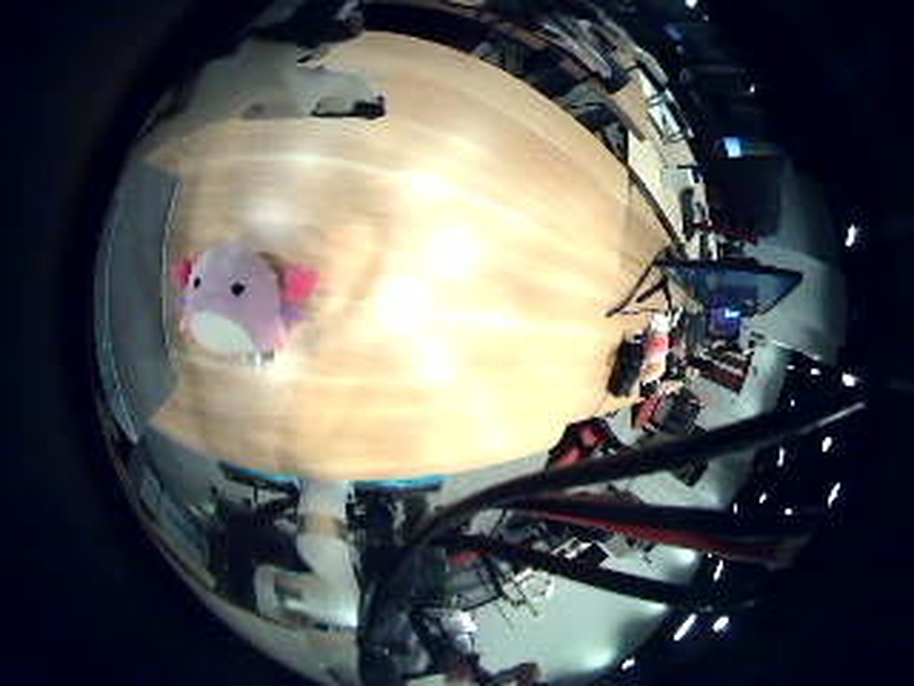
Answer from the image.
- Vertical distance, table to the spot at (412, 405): 0.000 m
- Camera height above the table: 0.275 m
